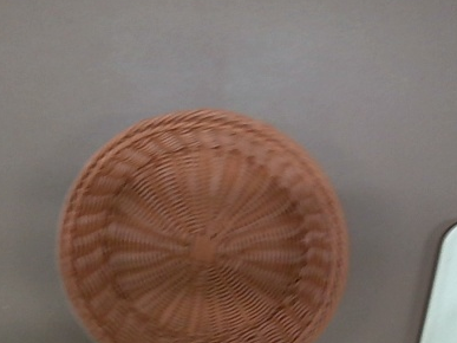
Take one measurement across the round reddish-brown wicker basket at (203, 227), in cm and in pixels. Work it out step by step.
Actual size: about 28.8 cm
Edges: (59, 248), (346, 248)
Size in pixels = 346 - 59 = 287 px
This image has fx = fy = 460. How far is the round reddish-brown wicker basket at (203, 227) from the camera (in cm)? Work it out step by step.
Distance from the camera = focal length * actual size / size in pixels = 460 * 28.8 / 287 = 46.2 cm
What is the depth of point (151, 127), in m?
0.432
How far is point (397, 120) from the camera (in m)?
0.485
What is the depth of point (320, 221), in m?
0.464
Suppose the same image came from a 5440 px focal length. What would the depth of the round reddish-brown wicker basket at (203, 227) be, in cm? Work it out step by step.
Distance from the camera = focal length * actual size / size in pixels = 5440 * 28.8 / 287 = 545.9 cm
